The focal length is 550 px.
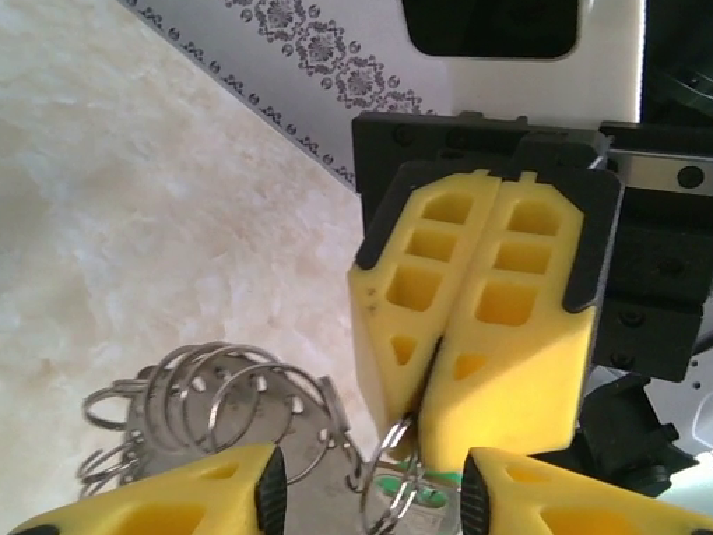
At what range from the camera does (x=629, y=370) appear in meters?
0.156

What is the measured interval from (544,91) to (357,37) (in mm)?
533

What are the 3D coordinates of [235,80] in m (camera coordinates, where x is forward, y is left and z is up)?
(0.685, 0.150, 0.232)

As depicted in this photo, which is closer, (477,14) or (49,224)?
(477,14)

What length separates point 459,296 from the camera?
0.356ft

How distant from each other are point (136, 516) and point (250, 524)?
1.5 centimetres

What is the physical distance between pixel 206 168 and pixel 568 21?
0.418m

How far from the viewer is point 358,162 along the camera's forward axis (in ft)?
0.536

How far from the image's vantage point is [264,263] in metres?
0.471

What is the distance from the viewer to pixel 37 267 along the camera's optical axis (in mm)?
340

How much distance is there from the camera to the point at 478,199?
0.407ft

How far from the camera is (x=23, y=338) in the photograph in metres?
0.309

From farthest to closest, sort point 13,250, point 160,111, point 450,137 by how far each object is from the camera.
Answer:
point 160,111, point 13,250, point 450,137

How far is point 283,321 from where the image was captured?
44.4 cm

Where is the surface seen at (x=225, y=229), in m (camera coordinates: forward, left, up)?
(0.466, 0.110, 0.032)

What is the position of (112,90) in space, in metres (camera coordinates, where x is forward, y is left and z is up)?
(0.481, 0.212, 0.154)

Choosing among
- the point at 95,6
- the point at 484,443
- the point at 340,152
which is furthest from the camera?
the point at 340,152

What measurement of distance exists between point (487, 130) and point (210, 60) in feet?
2.017

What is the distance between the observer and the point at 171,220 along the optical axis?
43.4 cm

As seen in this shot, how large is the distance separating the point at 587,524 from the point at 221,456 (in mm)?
54

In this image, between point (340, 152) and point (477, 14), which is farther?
point (340, 152)

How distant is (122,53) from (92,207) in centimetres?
20.6
